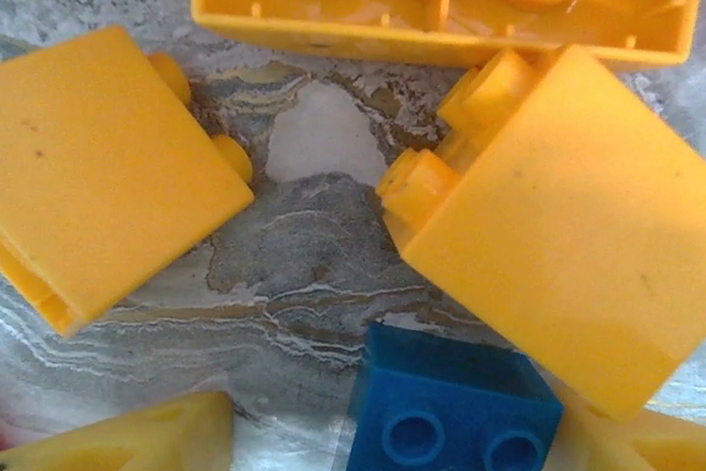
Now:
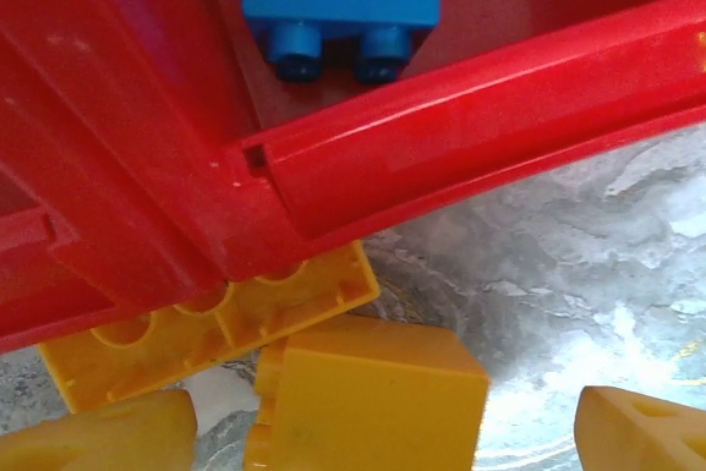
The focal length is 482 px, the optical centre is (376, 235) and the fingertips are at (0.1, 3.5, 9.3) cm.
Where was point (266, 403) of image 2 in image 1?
[470, 129]
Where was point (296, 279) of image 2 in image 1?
out of view
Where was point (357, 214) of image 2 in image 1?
out of view
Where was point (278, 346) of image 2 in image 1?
[524, 57]
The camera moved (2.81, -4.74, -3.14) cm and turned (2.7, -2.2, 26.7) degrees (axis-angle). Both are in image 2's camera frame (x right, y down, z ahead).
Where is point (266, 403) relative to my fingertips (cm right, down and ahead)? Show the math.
In image 1: (470, 129)
Lens distortion: small
With the camera's turn undone = (470, 129) rotated by (-2.7, 2.2, -26.7) degrees = (435, 116)
Shift in y = 116 - 403 = -287 px
Pixels from centre = 116 - 235 = -119 px
Depth = (focal length * move down - pixels from centre * move ahead) / shift = (482 * (-4.74) - (-119) * (-3.14)) / (-287) = (-2284.68 - 373.66) / (-287) = -2658.34 / (-287) = 9.3 cm
Right of the camera = (x - centre x) * depth / focal length = (266 - 376) * 9.3 / 482 = -2.1 cm
Down from the camera = (y - centre y) * depth / focal length = (403 - 235) * 9.3 / 482 = 3.2 cm
Offset = (right, down, depth) - fingertips = (-2.1, 3.2, 9.3) - (0.1, 3.5, 9.3) = (-2.2, -0.3, 0.0) cm
Between the fingers? maybe
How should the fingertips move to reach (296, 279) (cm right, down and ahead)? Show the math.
In image 1: out of view, so can't triangulate
Estimated depth ~ 9.4 cm
Right of the camera = (x - centre x) * depth / focal length = (296 - 376) * 9.4 / 482 = -1.6 cm
Down from the camera = (y - centre y) * depth / focal length = (279 - 235) * 9.4 / 482 = 0.9 cm
Offset = (right, down, depth) - fingertips = (-1.6, 0.9, 9.4) - (0.1, 3.5, 9.3) = (-1.7, -2.6, 0.1) cm
Between the fingers? no
